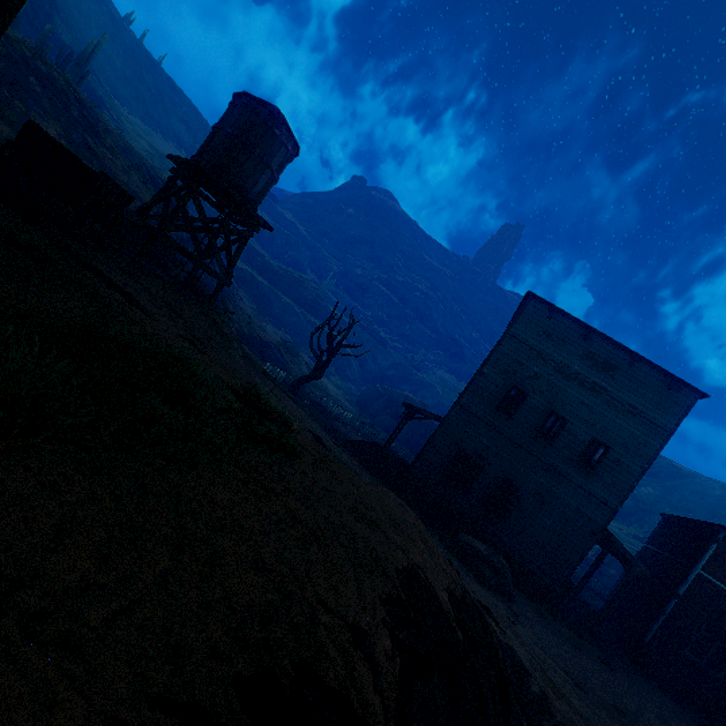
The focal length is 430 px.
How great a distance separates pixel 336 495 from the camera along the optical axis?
4.10 meters

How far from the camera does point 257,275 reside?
5995 centimetres

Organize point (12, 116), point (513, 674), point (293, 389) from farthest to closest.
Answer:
1. point (293, 389)
2. point (12, 116)
3. point (513, 674)

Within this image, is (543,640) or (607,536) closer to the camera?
(543,640)

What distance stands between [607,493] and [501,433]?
16.1 ft

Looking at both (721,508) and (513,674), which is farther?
(721,508)

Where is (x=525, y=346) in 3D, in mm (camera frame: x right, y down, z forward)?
(7404, -737, 19877)

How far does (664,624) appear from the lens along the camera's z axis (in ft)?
59.8

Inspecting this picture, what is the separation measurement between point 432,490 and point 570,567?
6445 millimetres

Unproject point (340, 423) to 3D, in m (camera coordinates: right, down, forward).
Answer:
(-1.61, 4.26, 30.17)

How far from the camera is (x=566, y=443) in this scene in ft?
62.0

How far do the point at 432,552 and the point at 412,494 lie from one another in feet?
50.2

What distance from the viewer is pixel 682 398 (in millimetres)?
18353

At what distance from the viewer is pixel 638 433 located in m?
18.4

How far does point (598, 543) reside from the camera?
72.8 ft

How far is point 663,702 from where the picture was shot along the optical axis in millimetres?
15543

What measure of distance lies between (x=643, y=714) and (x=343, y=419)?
23523mm

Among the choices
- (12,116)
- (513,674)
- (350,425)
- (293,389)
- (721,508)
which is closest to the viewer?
(513,674)

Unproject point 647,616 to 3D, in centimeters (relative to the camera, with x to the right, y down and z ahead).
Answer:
(1295, 1159, 1944)

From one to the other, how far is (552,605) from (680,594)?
18.6 feet

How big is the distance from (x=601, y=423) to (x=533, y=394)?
118 inches

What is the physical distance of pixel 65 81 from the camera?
79.5 feet

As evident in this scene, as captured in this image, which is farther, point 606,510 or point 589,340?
point 589,340
